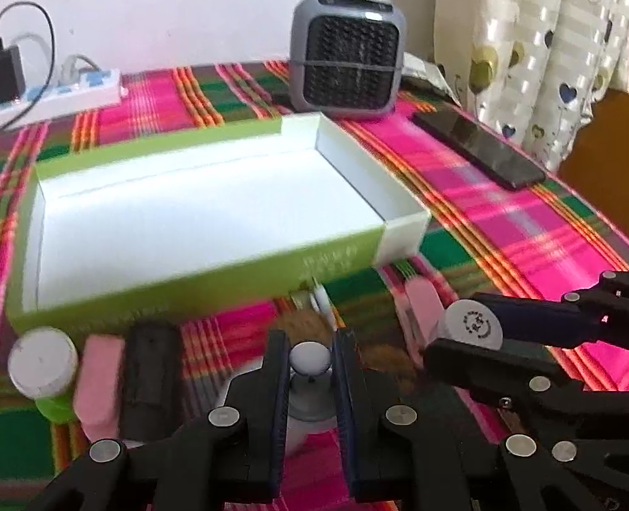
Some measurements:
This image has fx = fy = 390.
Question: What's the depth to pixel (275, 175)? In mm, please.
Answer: 303mm or so.

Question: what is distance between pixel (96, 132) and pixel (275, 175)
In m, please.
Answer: 0.205m or so.

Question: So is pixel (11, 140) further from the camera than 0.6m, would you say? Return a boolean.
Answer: false

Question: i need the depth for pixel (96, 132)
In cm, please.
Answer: Somewhere near 33.8cm.

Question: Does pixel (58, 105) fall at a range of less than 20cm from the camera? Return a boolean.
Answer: false

